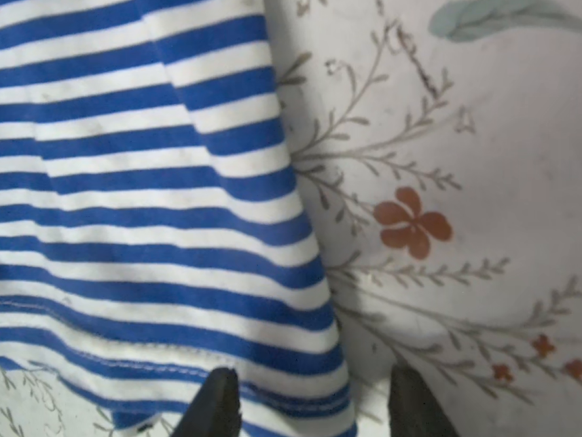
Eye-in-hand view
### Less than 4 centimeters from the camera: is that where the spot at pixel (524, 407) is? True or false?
false

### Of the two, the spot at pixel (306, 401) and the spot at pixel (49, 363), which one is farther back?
Looks like the spot at pixel (49, 363).

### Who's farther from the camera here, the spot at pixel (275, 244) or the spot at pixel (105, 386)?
The spot at pixel (105, 386), it's more distant.

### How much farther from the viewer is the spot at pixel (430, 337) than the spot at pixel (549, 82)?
2.8 centimeters farther.

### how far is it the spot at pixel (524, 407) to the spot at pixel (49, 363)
My estimate is 14.3 centimeters.

